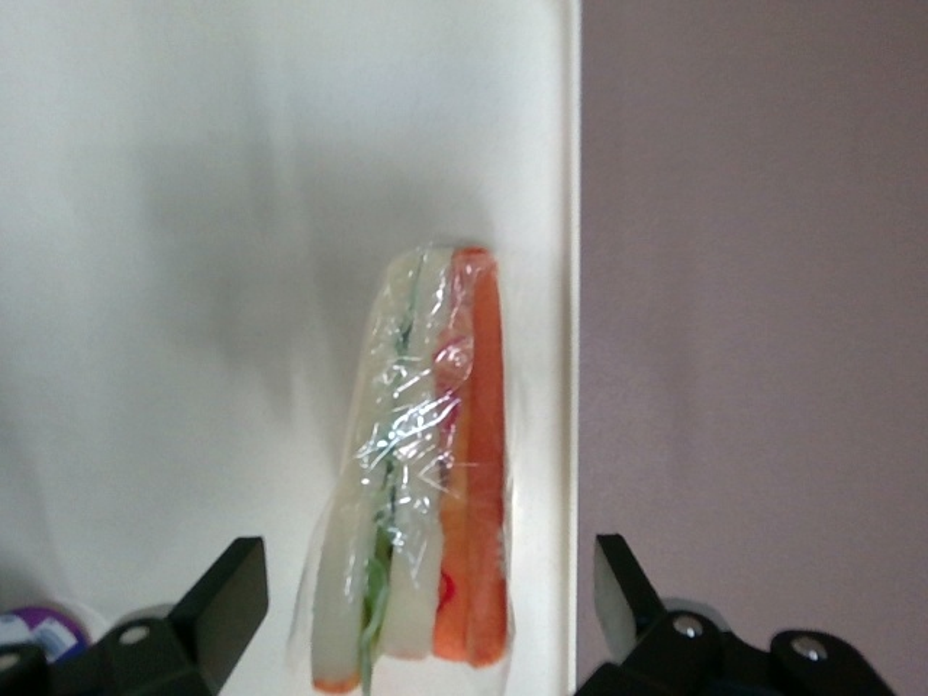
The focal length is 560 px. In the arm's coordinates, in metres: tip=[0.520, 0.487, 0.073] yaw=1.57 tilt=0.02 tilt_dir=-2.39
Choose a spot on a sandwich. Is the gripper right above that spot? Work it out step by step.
Sandwich: at (427, 470)
Spot straight below the gripper: (435, 540)
Error right in the picture ≈ -0.003 m
Error up in the picture ≈ 0.017 m
Picture right, in the arm's axes = (cos(yaw), sin(yaw)) = (cos(1.57), sin(1.57)) = (0.001, 1.000)
Picture up, in the arm's axes = (-sin(yaw), cos(yaw)) = (-1.000, 0.001)
Move = error right × picture right + error up × picture up = -0.003 × (0.001, 1.000) + 0.017 × (-1.000, 0.001) = (-0.017, -0.003) m
Goal = tip + move = (0.520, 0.487) + (-0.017, -0.003) = (0.503, 0.484) m
Length of the move = √((-0.017)² + (-0.003)²) = 0.017 m
Lined up (within 0.02 m)? 0.017 < 0.02, so yes
